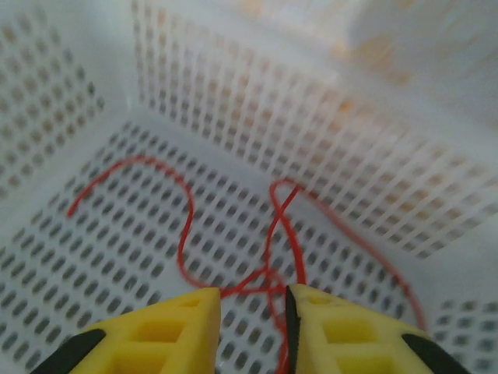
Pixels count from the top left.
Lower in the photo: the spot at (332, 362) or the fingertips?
The spot at (332, 362).
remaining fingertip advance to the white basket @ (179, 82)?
Approx. 15.7 cm.
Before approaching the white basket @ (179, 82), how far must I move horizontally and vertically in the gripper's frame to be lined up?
Left by 5.0 cm, up by 4.5 cm.
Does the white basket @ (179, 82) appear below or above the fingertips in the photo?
Above.
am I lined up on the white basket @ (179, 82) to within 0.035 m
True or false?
False.
